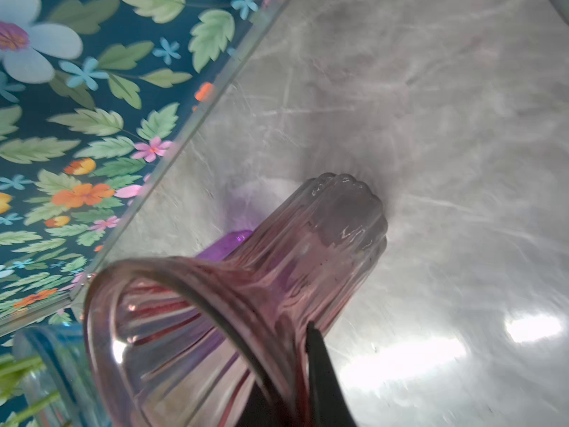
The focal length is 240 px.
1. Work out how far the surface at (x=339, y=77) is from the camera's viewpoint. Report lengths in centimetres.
24.9 cm
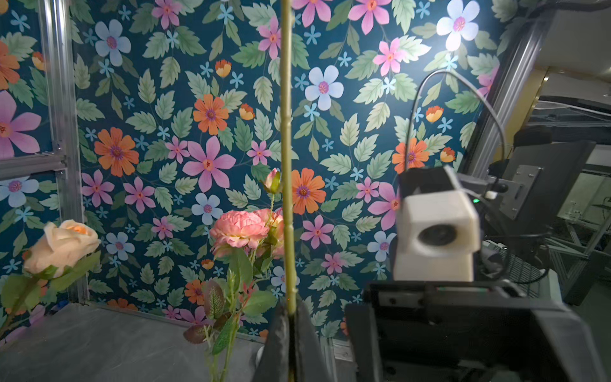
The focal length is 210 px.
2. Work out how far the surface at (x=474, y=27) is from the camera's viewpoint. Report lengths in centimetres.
45.4 cm
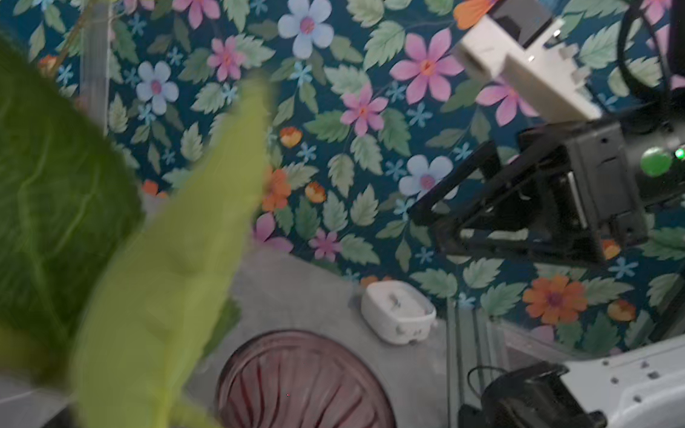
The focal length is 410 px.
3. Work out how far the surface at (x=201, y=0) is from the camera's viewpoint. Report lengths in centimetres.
62.3 cm
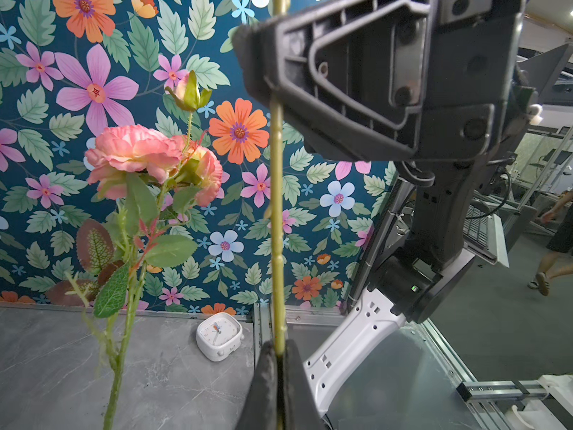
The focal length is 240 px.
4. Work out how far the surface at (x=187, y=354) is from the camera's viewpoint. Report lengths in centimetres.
52.4 cm
